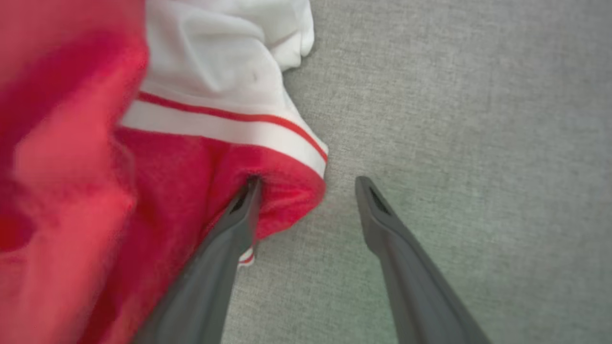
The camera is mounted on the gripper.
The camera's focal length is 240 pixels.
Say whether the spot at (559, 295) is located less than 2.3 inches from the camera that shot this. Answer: No
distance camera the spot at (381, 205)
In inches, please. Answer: Somewhere near 3.5 inches.
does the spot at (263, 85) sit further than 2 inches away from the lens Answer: Yes
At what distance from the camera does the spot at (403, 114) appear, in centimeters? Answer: I'd estimate 11.5 centimeters.
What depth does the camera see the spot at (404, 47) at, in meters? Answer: 0.120 meters from the camera.
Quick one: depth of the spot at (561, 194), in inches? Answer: About 4.1 inches.
